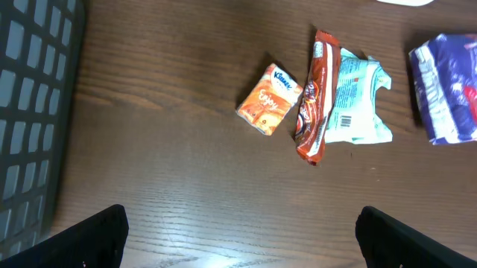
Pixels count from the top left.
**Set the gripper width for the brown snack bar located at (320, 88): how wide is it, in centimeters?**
3.7

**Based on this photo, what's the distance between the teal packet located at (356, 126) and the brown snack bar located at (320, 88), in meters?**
0.063

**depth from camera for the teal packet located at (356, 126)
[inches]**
11.6

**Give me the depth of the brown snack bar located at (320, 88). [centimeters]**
29.7

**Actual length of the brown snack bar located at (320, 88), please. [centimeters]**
16.2

